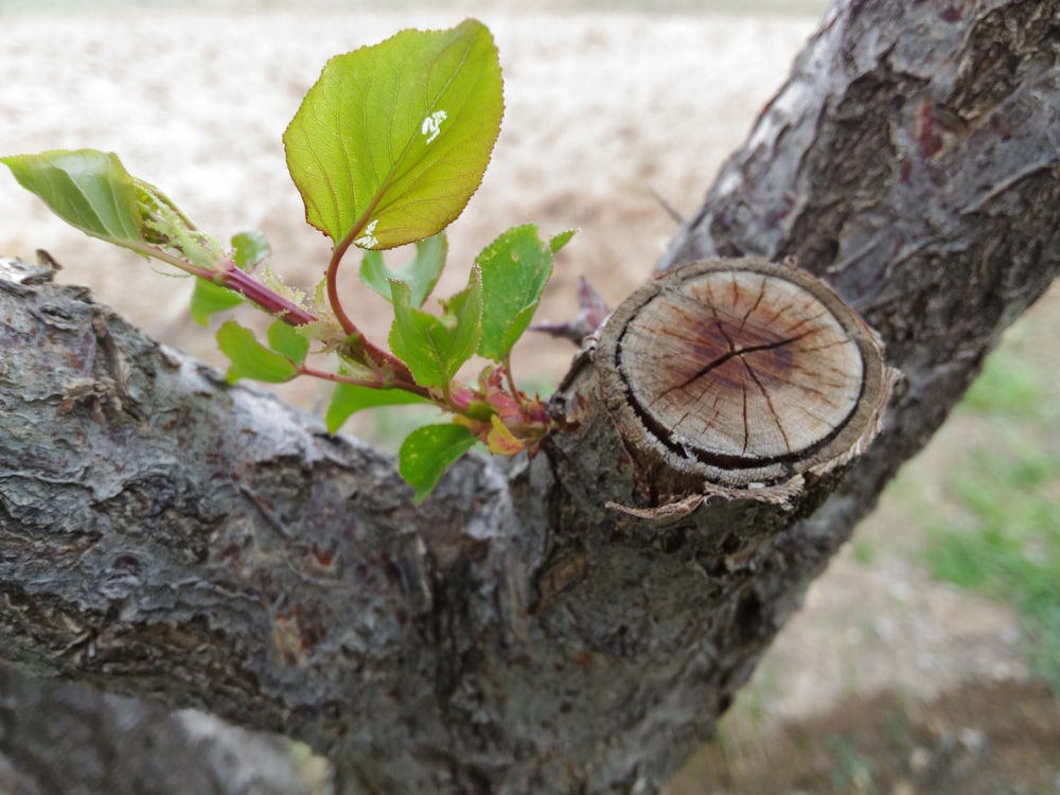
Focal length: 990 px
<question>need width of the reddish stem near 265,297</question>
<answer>0.004 m.</answer>
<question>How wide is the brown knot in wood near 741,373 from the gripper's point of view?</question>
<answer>0.056 m.</answer>
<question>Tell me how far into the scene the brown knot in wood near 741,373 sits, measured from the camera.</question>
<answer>0.190 m.</answer>
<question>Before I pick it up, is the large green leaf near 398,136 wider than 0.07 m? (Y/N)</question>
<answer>N.</answer>
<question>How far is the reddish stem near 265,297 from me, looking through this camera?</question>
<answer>0.183 m.</answer>
